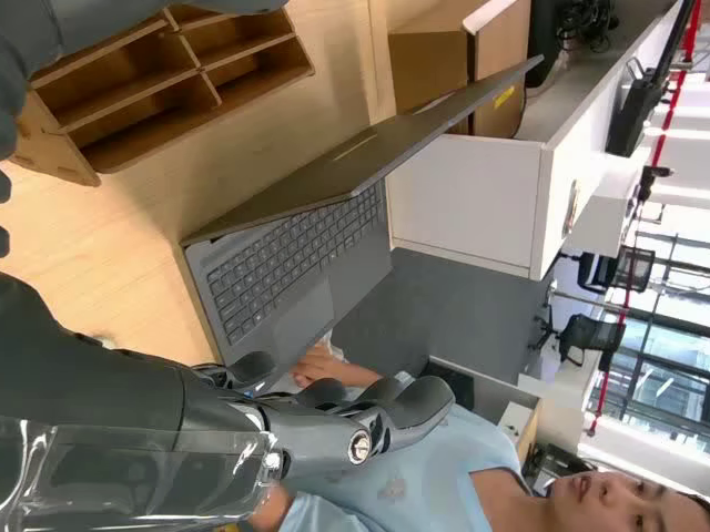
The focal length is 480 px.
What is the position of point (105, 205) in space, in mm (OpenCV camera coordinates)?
(-213, -52, 397)

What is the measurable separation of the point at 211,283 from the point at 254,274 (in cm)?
6.6

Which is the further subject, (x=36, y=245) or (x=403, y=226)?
(x=403, y=226)

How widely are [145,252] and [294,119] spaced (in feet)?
0.771

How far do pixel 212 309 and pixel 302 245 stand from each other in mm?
156

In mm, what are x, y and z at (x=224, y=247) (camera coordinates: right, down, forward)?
(-139, -19, 502)

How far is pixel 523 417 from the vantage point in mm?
2677

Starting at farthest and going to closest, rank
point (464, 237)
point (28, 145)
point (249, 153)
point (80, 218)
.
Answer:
point (464, 237) > point (249, 153) > point (80, 218) > point (28, 145)

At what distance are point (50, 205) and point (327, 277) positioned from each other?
1.275 ft

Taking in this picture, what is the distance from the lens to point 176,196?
1.488ft

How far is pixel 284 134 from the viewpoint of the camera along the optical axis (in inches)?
21.67

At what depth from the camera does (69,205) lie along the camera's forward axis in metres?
0.371

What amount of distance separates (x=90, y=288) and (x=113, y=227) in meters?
0.057

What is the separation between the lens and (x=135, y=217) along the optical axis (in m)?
0.422

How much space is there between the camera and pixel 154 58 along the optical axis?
1.082ft

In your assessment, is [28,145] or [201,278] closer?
[28,145]

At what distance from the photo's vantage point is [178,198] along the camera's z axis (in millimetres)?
454

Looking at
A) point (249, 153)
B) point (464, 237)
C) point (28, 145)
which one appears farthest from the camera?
point (464, 237)

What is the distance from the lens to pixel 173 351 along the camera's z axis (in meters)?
0.495

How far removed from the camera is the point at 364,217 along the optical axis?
2.382ft

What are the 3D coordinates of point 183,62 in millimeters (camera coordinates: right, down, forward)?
(-117, -138, 319)

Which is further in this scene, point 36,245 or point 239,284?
point 239,284

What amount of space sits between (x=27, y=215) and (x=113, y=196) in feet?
0.231
